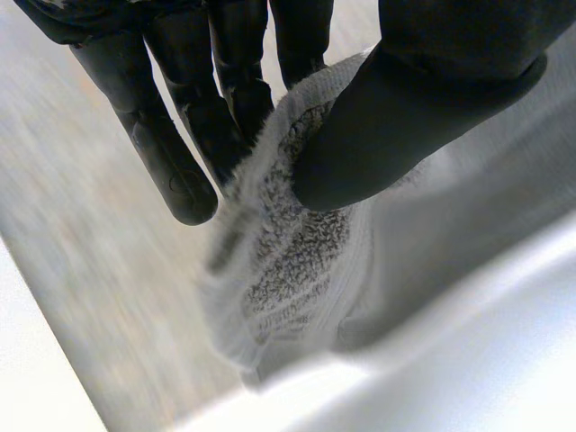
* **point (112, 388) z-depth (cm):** 58
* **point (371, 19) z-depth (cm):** 68
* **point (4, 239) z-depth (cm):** 55
